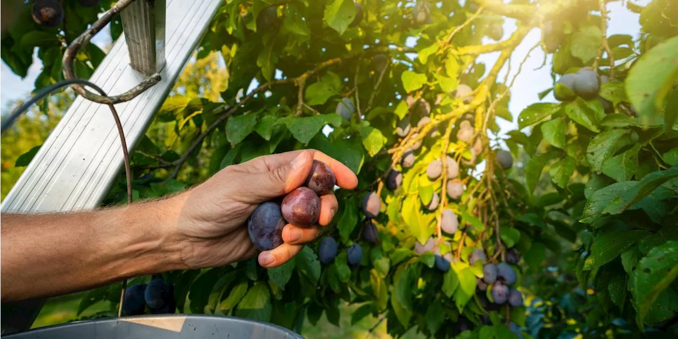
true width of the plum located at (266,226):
0.032 m.
